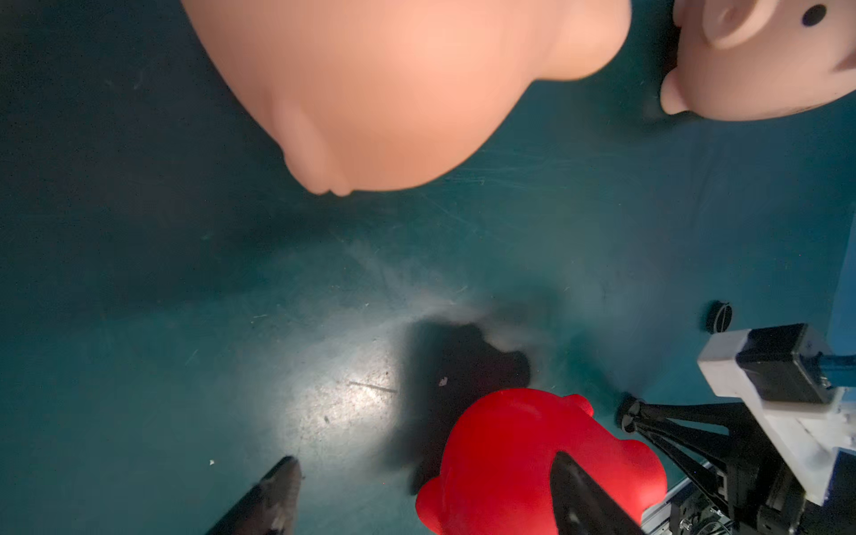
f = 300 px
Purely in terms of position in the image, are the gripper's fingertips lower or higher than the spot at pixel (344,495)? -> higher
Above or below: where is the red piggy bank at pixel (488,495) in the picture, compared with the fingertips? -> below
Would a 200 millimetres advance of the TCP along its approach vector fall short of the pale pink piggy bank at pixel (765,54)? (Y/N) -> N
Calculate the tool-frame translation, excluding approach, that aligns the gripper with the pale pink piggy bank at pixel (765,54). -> 0.179 metres to the right, 0.116 metres up
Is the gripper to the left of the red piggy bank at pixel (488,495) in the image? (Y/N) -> Y
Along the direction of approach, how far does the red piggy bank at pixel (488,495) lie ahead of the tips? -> 0.019 metres
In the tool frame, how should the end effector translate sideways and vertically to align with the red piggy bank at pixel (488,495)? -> 0.030 metres to the right, 0.057 metres down
